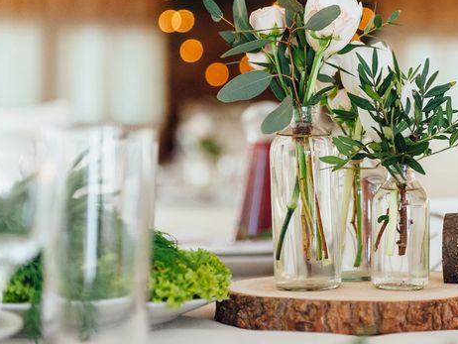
est. length of the small glass vase at pixel (303, 208) (cm) = 17.6
the green leaf at pixel (245, 86) measured length (cm) = 5.7
width of the small glass vase at pixel (303, 208) (cm) = 6.2
gripper opening for the green leaf at pixel (245, 86) (cm) = 2.5
